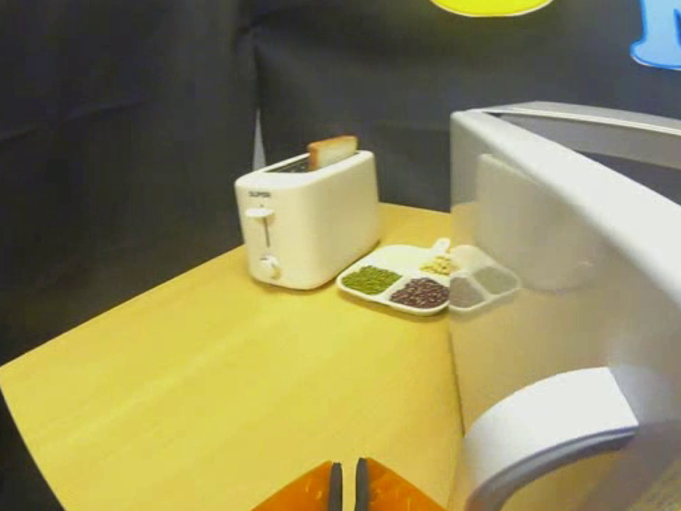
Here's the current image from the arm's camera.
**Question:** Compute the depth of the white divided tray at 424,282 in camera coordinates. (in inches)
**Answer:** 21.4 inches.

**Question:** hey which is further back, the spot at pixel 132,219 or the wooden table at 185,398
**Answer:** The spot at pixel 132,219.

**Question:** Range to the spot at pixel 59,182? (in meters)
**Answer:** 0.735 meters.

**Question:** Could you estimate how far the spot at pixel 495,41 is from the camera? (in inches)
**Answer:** 27.0 inches.

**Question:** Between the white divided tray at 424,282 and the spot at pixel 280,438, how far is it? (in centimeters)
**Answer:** 29.9 centimeters.

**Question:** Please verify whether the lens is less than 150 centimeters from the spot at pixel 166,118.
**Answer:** Yes.

